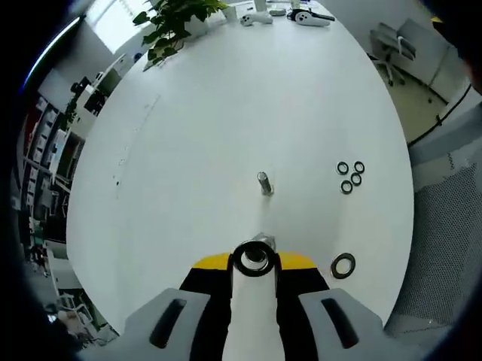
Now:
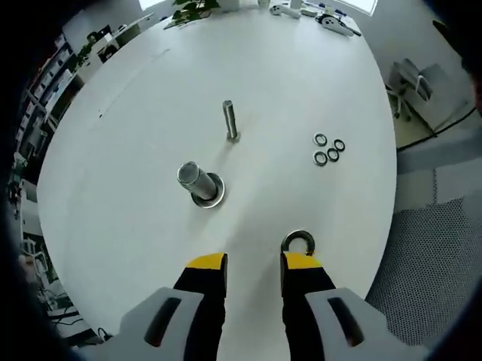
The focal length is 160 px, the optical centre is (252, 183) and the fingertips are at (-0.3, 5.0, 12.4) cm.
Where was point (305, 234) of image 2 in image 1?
[347, 255]
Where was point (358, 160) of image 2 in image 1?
[378, 176]
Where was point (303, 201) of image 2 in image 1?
[340, 230]
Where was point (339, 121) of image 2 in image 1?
[350, 134]
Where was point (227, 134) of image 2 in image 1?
[262, 191]
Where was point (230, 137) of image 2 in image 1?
[266, 193]
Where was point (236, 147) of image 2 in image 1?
[273, 199]
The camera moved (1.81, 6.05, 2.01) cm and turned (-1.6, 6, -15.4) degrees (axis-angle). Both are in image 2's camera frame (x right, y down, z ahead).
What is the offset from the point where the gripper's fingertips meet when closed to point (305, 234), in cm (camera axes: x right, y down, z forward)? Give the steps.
In image 1: (347, 255)
Lens distortion: too large to triangulate
Estimated depth ≈ 15.6 cm
Right of the camera ≈ 5.5 cm
Down from the camera ≈ 5.4 cm
From the fingertips = (right, down, depth) - fingertips = (5.5, 5.4, 15.6) - (-0.3, 5.0, 12.4) = (5.8, 0.4, 3.2) cm
Is that point where the fingertips would close? no
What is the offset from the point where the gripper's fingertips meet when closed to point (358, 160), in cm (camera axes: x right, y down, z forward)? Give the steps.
In image 1: (378, 176)
Lens distortion: too large to triangulate
Estimated depth ≈ 18.0 cm
Right of the camera ≈ 14.4 cm
Down from the camera ≈ -3.1 cm
From the fingertips = (right, down, depth) - fingertips = (14.4, -3.1, 18.0) - (-0.3, 5.0, 12.4) = (14.7, -8.1, 5.6) cm
Is that point where the fingertips would close? no
